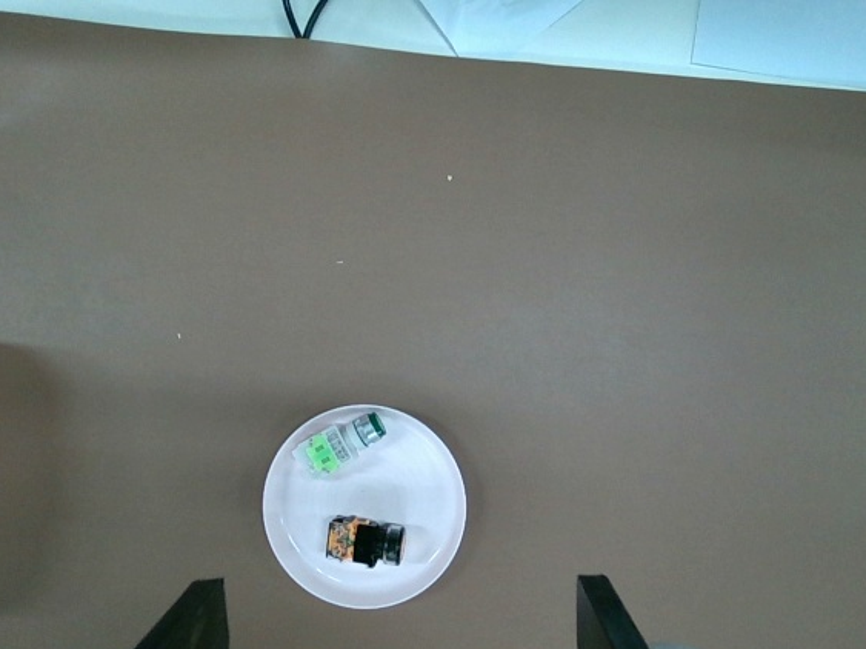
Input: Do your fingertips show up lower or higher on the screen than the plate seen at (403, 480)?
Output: lower
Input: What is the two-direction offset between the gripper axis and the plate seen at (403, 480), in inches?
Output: 0.8 inches to the left, then 3.4 inches down
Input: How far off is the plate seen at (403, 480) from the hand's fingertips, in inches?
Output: 15.3 inches
